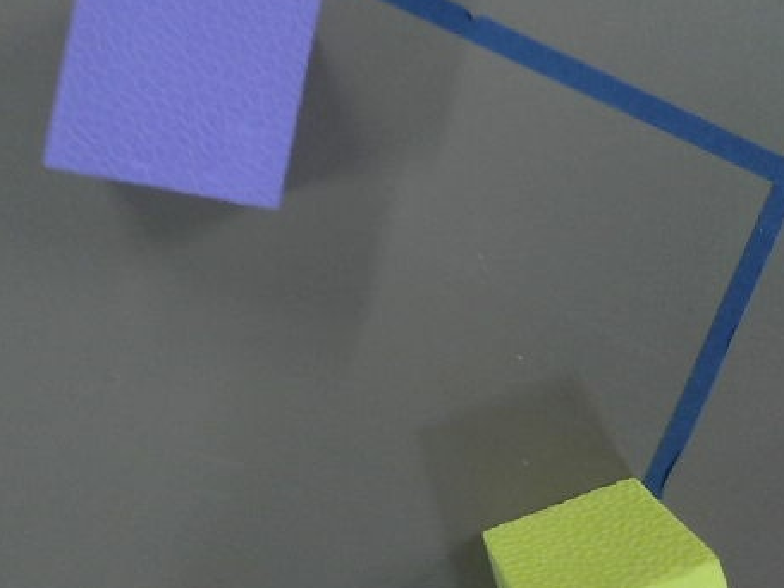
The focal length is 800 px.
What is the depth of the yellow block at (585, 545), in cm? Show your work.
True size ≈ 7.4 cm
Endpoints: (485, 545), (707, 545)
Apparent size = 707 - 485 = 222 px
Depth = focal length × true size / apparent size = 800 × 7.4 / 222 = 26.7 cm
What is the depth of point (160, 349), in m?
0.272
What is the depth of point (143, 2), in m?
0.204
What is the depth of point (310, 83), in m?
0.271
